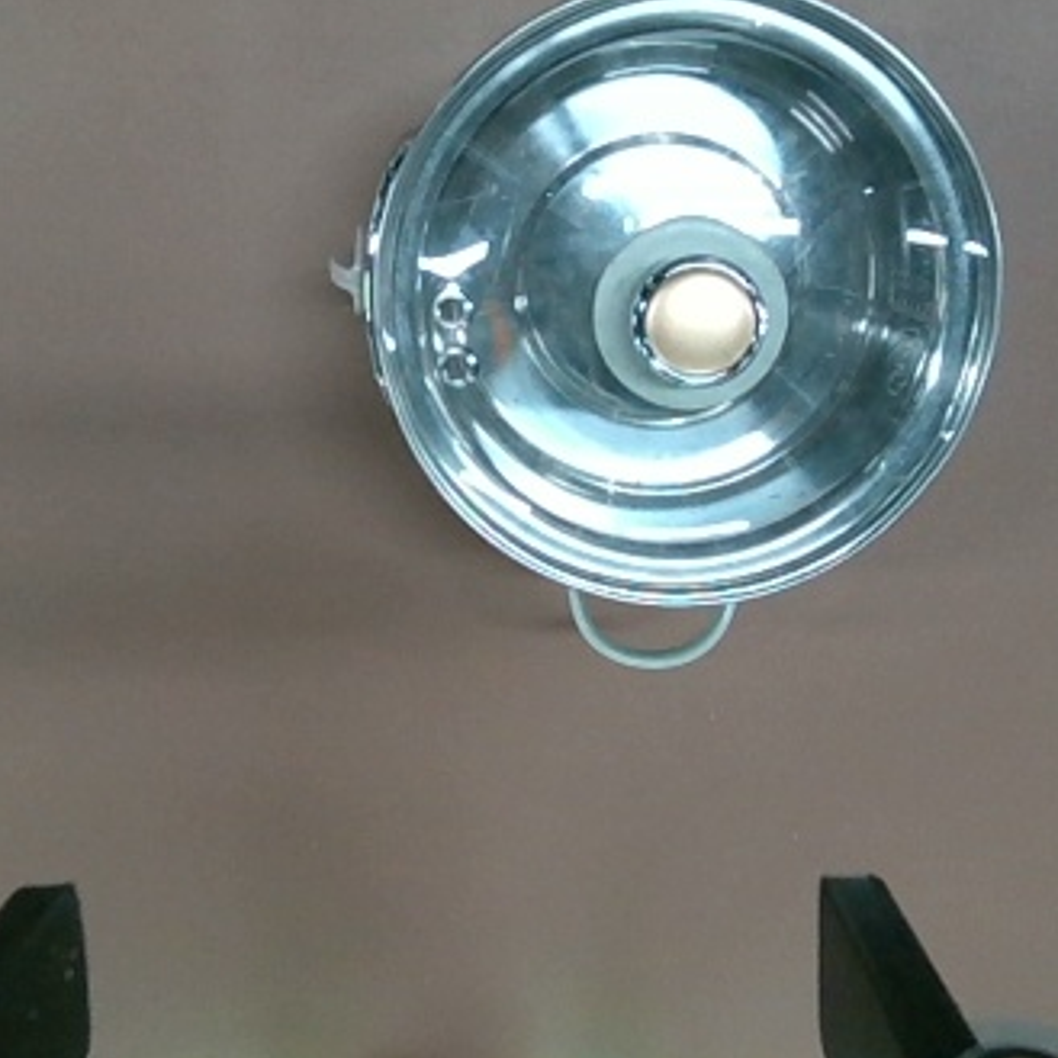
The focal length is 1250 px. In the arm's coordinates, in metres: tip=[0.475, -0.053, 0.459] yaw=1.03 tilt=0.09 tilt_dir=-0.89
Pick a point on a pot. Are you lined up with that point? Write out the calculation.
Pot: pixel (673, 274)
Going straight down, the gripper lands at: (526, 420)
Error right in the image ≈ 0.054 m
Error up in the image ≈ 0.066 m
Image right, in the arm's axes = (cos(yaw), sin(yaw)) = (cos(1.03), sin(1.03)) = (0.515, 0.857)
Image up, in the arm's axes = (-sin(yaw), cos(yaw)) = (-0.857, 0.515)
Move = error right × image right + error up × image up = 0.054 × (0.515, 0.857) + 0.066 × (-0.857, 0.515) = (-0.029, 0.080) m
New position = tip + move = (0.475, -0.053) + (-0.029, 0.080) = (0.446, 0.027) m
Length of the move = √((-0.029)² + 0.080²) = 0.085 m
Lined up (within 0.02 m)? 0.085 ≥ 0.02, so no
